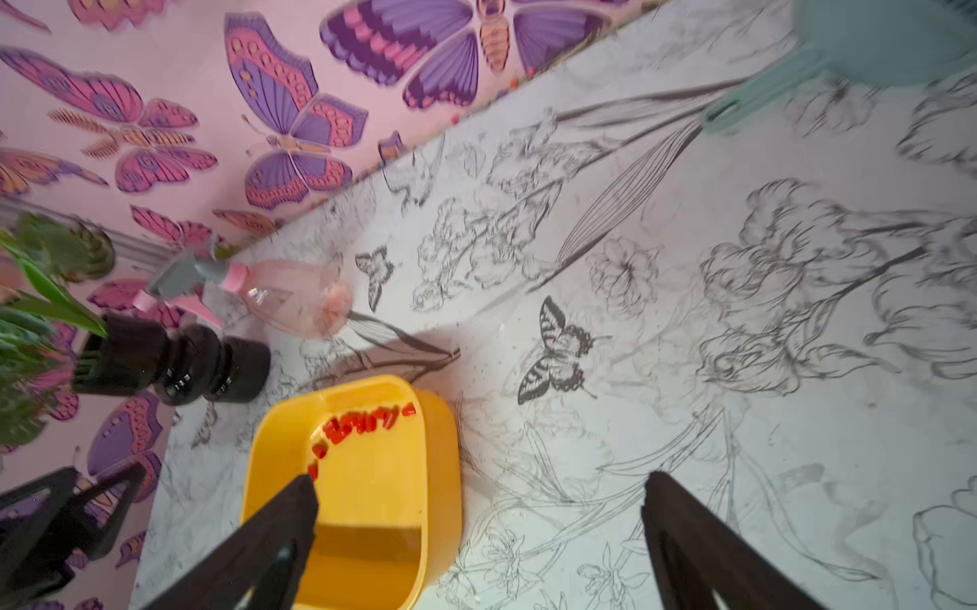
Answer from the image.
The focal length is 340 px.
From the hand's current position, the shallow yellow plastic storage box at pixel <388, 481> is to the left.
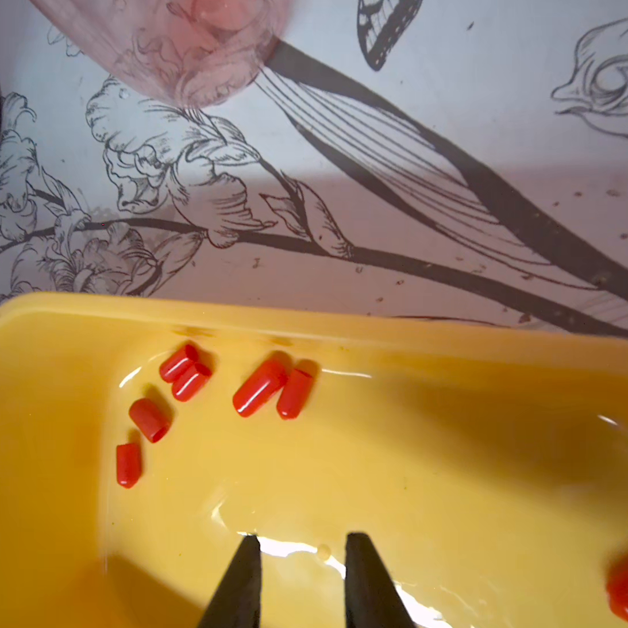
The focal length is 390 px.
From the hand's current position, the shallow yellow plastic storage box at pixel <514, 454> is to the right.
